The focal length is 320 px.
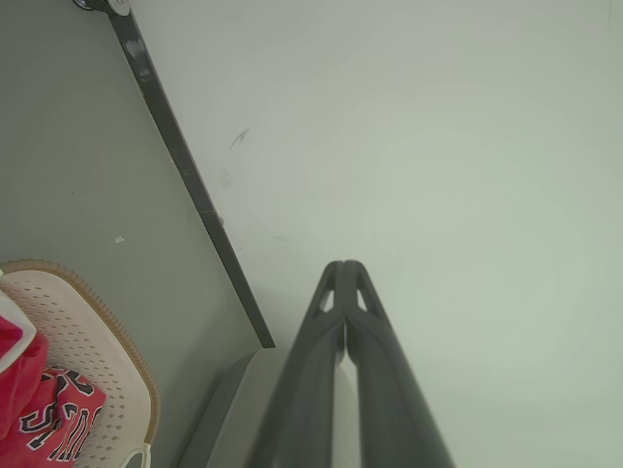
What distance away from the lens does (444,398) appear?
98.9 cm

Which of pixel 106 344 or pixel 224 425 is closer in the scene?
pixel 106 344

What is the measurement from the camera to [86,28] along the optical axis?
564mm

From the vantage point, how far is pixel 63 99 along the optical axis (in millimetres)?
519

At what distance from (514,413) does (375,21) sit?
1.26 metres

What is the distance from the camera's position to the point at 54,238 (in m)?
0.49

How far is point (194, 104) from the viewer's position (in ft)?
2.20

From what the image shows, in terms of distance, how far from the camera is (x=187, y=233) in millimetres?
791

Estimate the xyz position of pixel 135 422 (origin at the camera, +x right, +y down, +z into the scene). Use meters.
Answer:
(-0.229, 0.246, 0.433)

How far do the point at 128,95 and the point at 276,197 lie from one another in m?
0.36

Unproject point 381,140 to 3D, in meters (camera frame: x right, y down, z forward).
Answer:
(0.143, -0.190, 0.633)

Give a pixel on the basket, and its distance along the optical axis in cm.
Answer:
(91, 331), 39.7 cm

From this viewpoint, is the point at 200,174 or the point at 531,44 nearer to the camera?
the point at 531,44

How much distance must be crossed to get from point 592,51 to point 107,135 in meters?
0.85

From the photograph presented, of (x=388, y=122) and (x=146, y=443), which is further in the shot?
(x=388, y=122)

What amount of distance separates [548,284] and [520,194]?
263 millimetres

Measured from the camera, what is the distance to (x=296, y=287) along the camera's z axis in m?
0.95

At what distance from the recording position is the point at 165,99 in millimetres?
673
